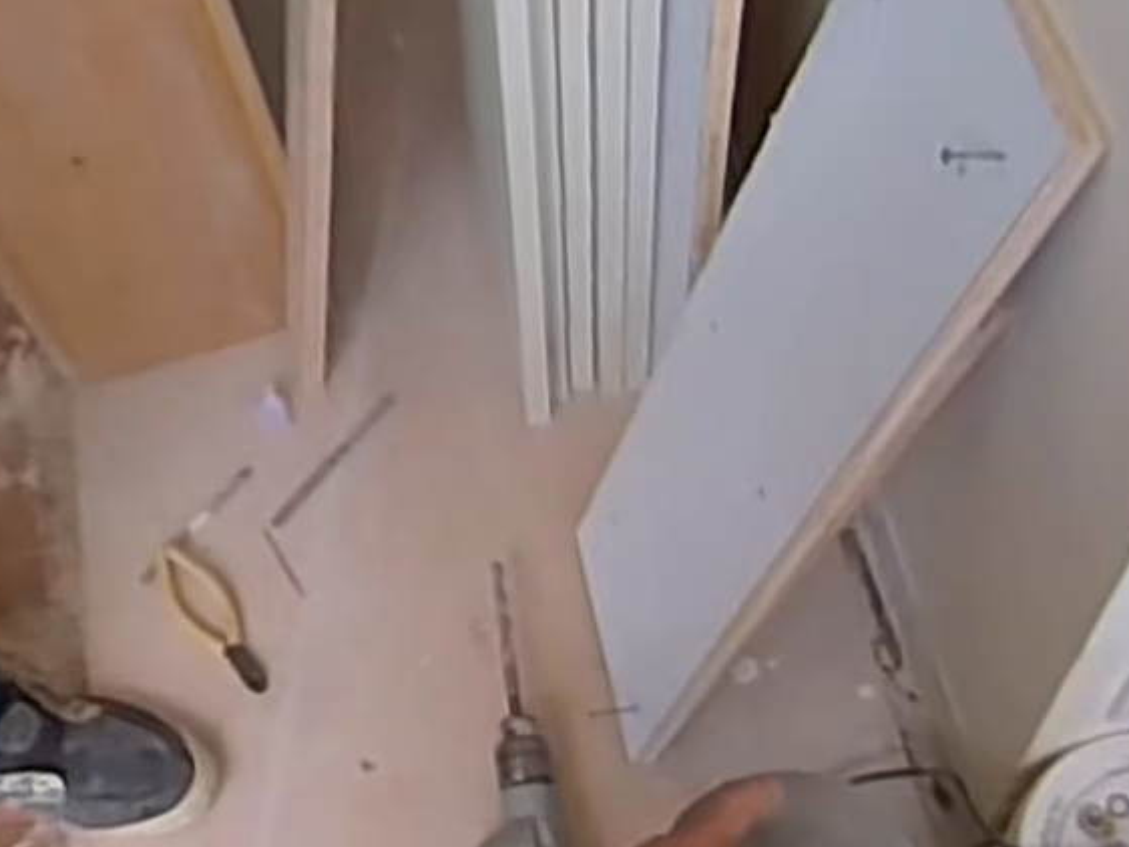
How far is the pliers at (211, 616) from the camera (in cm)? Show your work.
Edge pixels: (157, 551), (271, 681)
True span across the line of sight ≈ 14.0 cm
Apparent span = √((271 - 157)² + (681 - 551)²) = 173 px
Focal length ≈ 1490 px
Distance from the camera = focal length × true span / apparent span = 1490 × 14.0 / 173 = 120.6 cm
